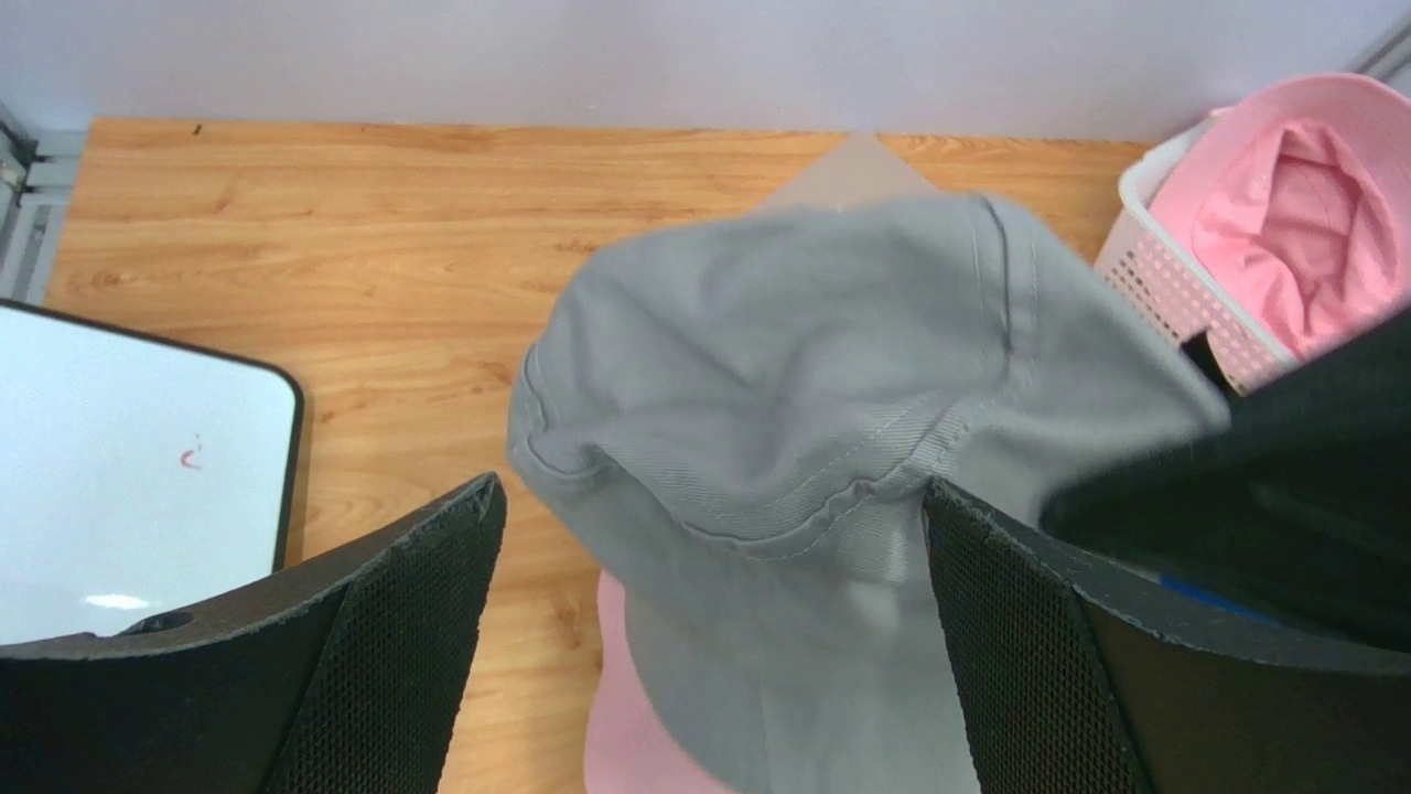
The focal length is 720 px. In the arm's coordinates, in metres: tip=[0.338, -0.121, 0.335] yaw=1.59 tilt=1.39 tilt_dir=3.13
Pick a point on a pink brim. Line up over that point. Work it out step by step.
Pink brim: at (639, 762)
Where the gripper would land: (693, 534)
Offset right in the image ≈ 0.015 m, ignoring height (the point only appears left of the landing spot because of the viewpoint)
Offset up in the image ≈ -0.036 m
Image right, in the arm's axes = (cos(yaw), sin(yaw)) = (cos(1.59), sin(1.59)) = (-0.019, 1.000)
Image up, in the arm's axes = (-sin(yaw), cos(yaw)) = (-1.000, -0.019)
Move = offset right · image right + offset up · image up = 0.015 · (-0.019, 1.000) + (-0.036) · (-1.000, -0.019) = (0.036, 0.016) m
Goal = tip + move = (0.338, -0.121) + (0.036, 0.016) = (0.374, -0.105) m
Length of the move = √(0.036² + 0.016²) = 0.039 m
Lined up before the move (within 0.02 m)? 0.039 ≥ 0.02, so no
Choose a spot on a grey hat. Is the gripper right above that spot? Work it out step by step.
Grey hat: at (800, 360)
Where the gripper would land: (693, 534)
Offset right in the image ≈ 0.021 m
Offset up in the image ≈ 0.036 m
Image right, in the arm's axes = (cos(yaw), sin(yaw)) = (cos(1.59), sin(1.59)) = (-0.019, 1.000)
Image up, in the arm's axes = (-sin(yaw), cos(yaw)) = (-1.000, -0.019)
Move = offset right · image right + offset up · image up = 0.021 · (-0.019, 1.000) + 0.036 · (-1.000, -0.019) = (-0.036, 0.020) m
Goal = tip + move = (0.338, -0.121) + (-0.036, 0.020) = (0.302, -0.101) m
Length of the move = √((-0.036)² + 0.020²) = 0.041 m
Lined up (within 0.02 m)? 0.041 ≥ 0.02, so no
